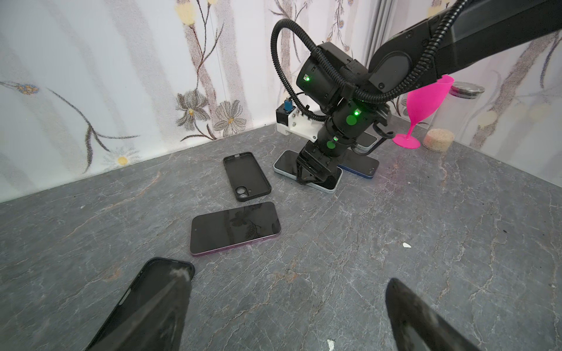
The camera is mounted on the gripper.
1. If this photo were printed mirror-reversed across a two-page spread, which page would the pink goblet be on, left or right?
Left
2. Starting a slow downward pan at the top of the picture, which would a viewer see before the other: the pink goblet or the bare phone at column 234, row 227?
The pink goblet
3. With pixel rows counted downward from the top edge, which has the larger row number, the bare phone at column 234, row 227 or the pink goblet?
The bare phone
4. To slide the blue-cased phone at column 360, row 165 away from the bare phone at column 234, row 227, which way do I push it, left or right, from the camera's view?
Right
5. Mirror this picture across its vertical midline: is the pink goblet now right or left of centre?
Left
